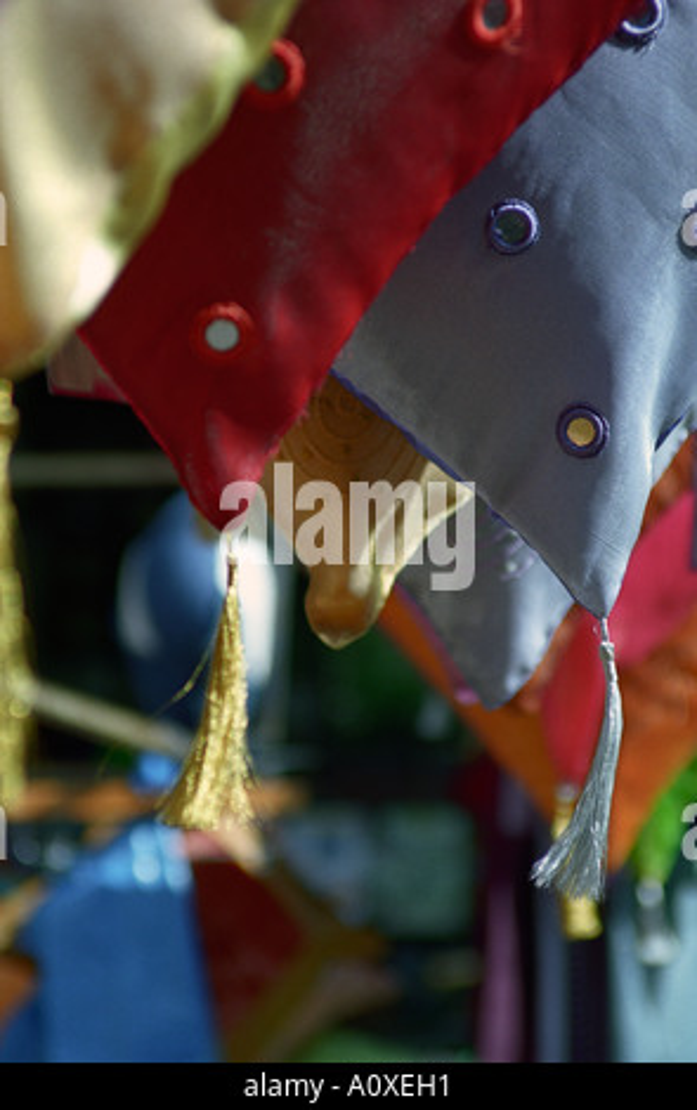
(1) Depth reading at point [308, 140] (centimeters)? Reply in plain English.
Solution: It's roughly 64.8cm from the lens.
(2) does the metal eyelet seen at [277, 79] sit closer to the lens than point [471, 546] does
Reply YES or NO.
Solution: YES
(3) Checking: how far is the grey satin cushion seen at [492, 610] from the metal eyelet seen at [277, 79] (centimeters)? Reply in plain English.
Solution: It comes to 21.0cm.
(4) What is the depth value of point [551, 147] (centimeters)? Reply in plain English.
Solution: That's 68.6cm.
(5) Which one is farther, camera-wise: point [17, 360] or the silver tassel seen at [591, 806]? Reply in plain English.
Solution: The silver tassel seen at [591, 806] is farther.
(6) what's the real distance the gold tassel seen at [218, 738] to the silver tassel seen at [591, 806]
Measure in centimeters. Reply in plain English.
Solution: Approximately 10.6cm.
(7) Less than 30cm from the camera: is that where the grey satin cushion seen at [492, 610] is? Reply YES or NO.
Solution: NO
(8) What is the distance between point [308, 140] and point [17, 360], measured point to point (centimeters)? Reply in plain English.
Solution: It's about 10.4cm.
